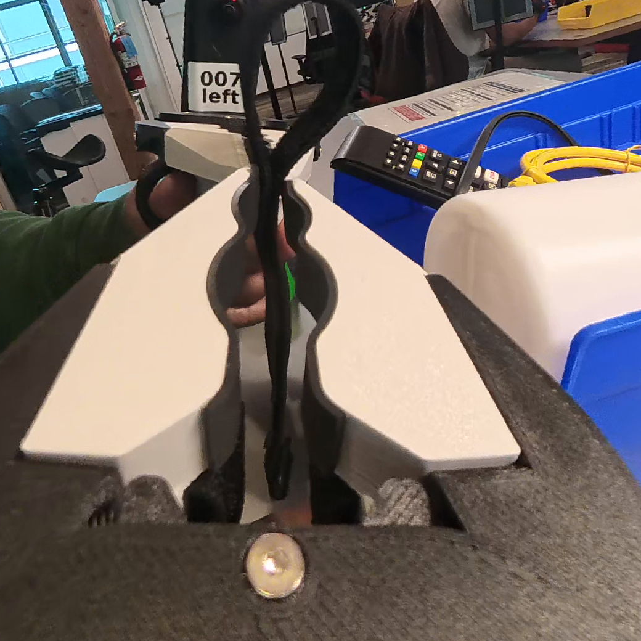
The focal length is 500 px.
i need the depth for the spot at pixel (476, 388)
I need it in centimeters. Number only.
7.9
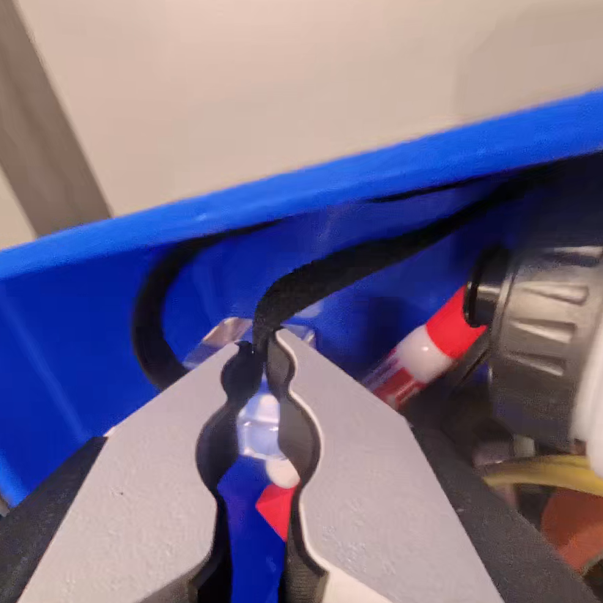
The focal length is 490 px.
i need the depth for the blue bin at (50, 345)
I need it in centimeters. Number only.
13.3
